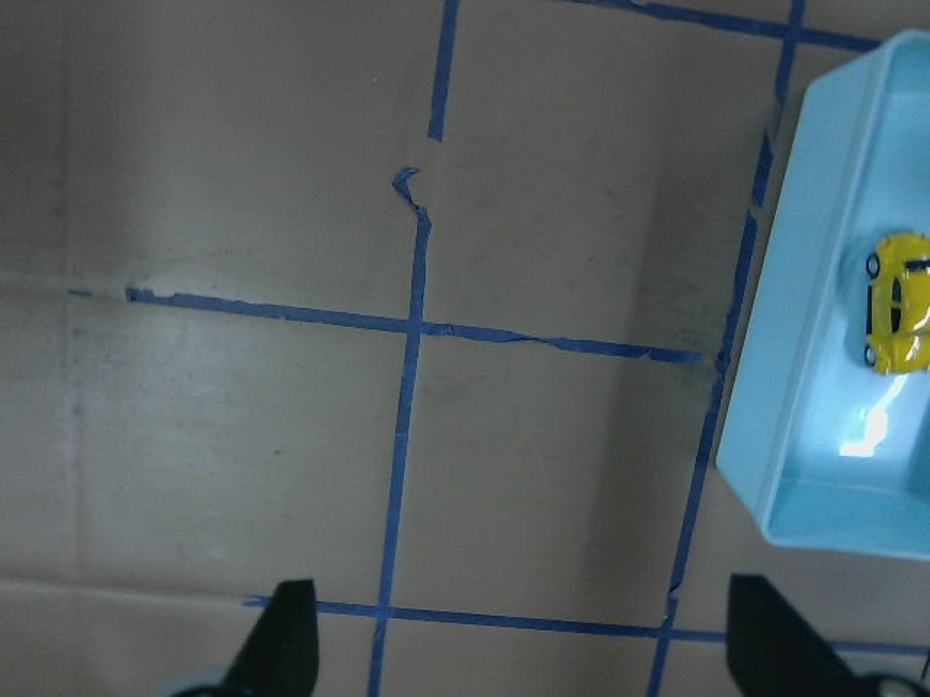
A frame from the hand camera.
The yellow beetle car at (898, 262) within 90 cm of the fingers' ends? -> yep
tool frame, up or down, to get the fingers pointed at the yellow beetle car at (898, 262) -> up
